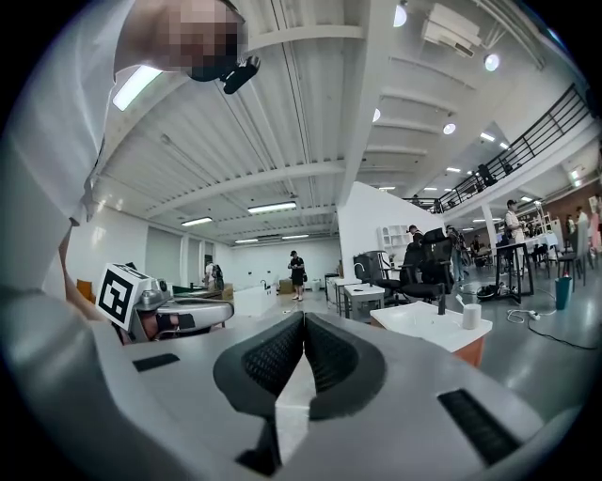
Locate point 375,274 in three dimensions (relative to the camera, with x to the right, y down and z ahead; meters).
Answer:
(1.555, 0.747, 2.859)

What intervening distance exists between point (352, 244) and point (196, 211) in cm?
469.3

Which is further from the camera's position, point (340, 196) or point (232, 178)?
point (340, 196)

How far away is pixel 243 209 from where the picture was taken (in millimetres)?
3945

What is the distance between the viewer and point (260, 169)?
7.998ft

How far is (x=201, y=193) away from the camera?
262.4 cm

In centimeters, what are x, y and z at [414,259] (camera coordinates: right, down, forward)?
(181.4, 31.5, 198.6)

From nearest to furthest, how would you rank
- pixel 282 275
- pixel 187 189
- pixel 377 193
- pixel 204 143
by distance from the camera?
pixel 204 143 → pixel 187 189 → pixel 377 193 → pixel 282 275

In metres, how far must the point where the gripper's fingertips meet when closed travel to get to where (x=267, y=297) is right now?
4.306

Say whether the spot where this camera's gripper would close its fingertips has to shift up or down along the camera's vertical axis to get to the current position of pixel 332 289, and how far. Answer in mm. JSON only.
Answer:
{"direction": "down", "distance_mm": 1258}

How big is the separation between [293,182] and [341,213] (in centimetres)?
160.6

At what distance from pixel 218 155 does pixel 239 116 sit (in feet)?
2.755

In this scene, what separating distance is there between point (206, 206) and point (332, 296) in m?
4.297

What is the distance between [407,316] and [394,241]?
13.164ft

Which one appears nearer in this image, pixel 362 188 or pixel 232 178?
pixel 232 178

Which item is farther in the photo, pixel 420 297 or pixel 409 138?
pixel 409 138

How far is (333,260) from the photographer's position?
6.133 m

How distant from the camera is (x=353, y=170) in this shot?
89.06 inches

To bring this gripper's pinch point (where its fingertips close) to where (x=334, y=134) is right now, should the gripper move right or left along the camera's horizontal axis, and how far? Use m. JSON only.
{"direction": "right", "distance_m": 0.449}

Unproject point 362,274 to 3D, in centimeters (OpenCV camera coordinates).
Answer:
(127.1, 75.0, 293.0)

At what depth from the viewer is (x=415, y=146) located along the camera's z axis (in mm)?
5439

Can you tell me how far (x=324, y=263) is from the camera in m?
6.129

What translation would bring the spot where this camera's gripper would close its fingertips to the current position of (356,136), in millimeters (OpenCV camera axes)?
(688, -1413, 1429)

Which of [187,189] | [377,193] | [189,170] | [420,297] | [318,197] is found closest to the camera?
[420,297]

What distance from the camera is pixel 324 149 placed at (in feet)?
6.863

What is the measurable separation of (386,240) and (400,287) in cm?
260.2

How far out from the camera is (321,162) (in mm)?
2364
